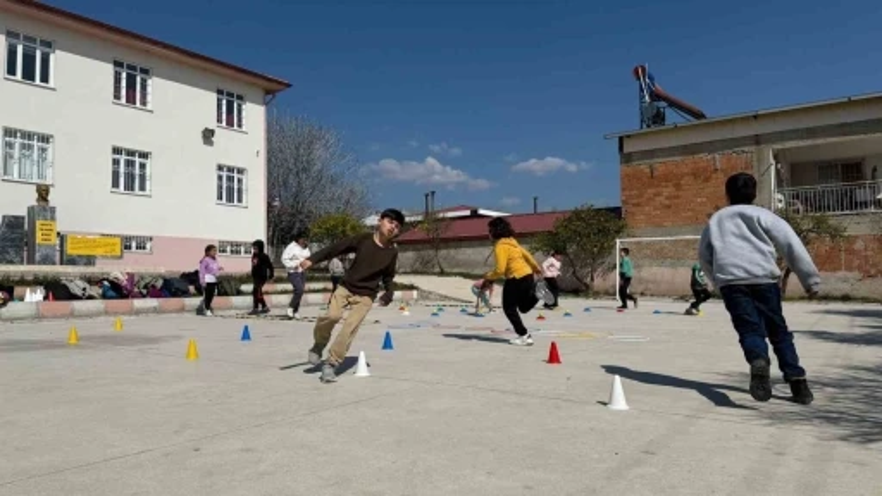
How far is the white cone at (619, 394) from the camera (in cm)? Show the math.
Edges: (619, 375), (611, 409)
Physical size ≈ 25.8 cm
Size in pixels = √((619 - 611)² + (409 - 375)²) = 35 px
Focal length ≈ 670 px
Distance = focal length · physical size / size in pixels = 670 · 25.8 / 35 = 493.9 cm
